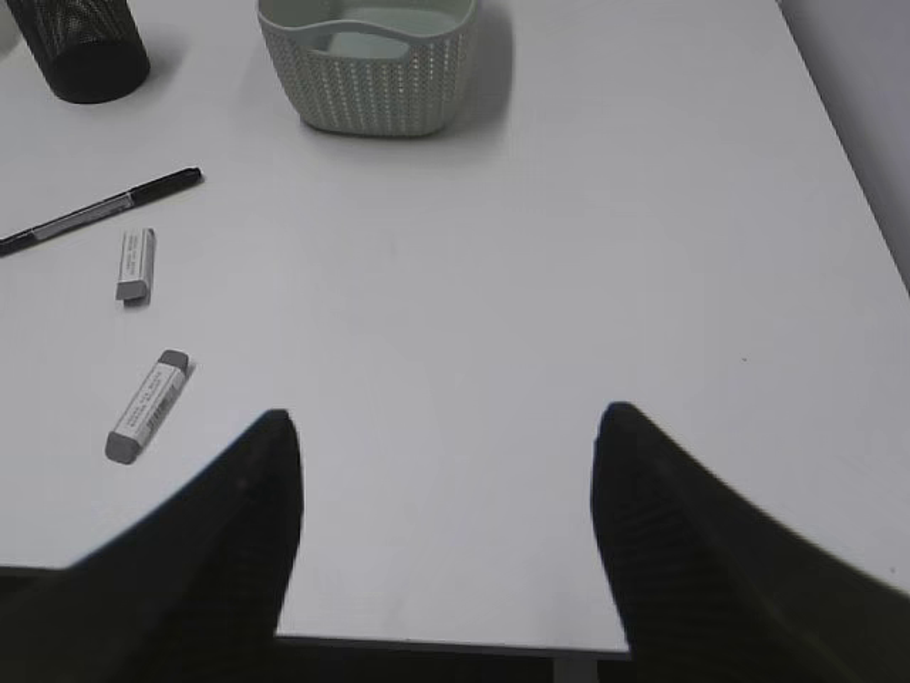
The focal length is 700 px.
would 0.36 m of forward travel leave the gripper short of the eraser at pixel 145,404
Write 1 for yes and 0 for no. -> 0
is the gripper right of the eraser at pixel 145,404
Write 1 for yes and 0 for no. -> 1
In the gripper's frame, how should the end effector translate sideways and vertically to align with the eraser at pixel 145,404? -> 0.160 m left, 0.127 m down
